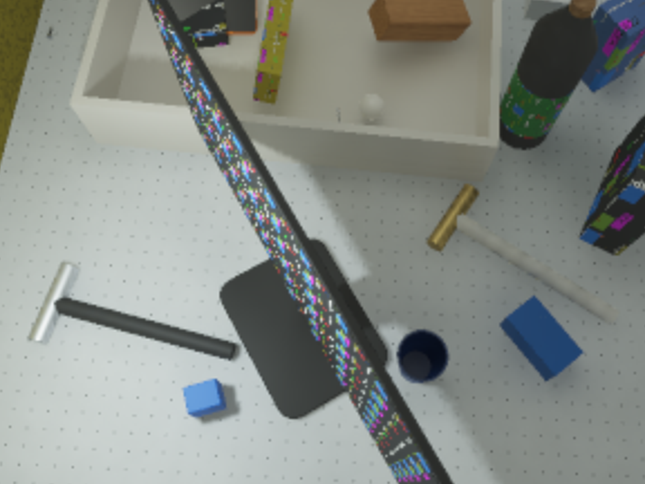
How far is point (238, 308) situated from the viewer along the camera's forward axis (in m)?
1.004

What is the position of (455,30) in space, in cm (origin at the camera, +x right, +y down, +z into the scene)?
(21.7, -34.2, 110.2)

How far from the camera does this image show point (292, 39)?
1.159 meters

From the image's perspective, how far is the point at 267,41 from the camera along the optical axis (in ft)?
3.444

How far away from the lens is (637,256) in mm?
1025

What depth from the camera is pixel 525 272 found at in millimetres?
1021

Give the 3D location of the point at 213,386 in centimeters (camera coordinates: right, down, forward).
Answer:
(-13.7, 18.6, 92.5)

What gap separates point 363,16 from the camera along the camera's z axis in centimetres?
117.1

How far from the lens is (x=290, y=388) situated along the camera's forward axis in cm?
96.5

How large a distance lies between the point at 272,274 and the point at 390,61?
41.0 centimetres

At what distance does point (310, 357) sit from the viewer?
978mm

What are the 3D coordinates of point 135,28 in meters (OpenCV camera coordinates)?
(-0.307, -0.356, 1.171)

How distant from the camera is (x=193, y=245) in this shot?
3.434 feet

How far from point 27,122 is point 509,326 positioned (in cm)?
79.5
